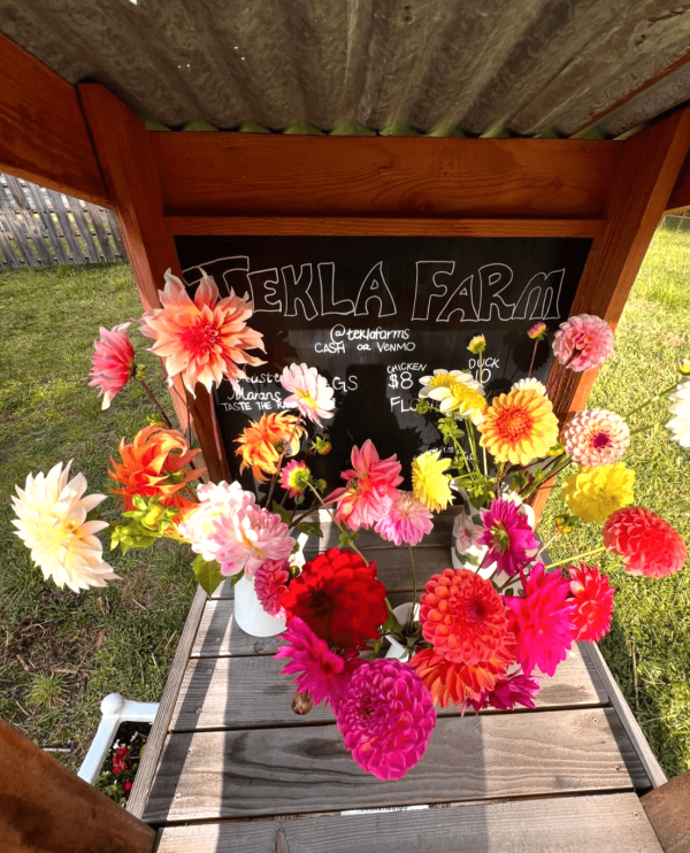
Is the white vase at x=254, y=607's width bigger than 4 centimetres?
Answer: Yes.
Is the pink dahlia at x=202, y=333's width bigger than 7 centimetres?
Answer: Yes.
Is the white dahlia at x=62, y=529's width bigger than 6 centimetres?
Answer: Yes.
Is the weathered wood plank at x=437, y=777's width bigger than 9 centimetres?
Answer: Yes.
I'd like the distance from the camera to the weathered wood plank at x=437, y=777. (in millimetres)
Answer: 654 millimetres.
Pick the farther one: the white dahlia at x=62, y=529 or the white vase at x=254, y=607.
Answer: The white vase.
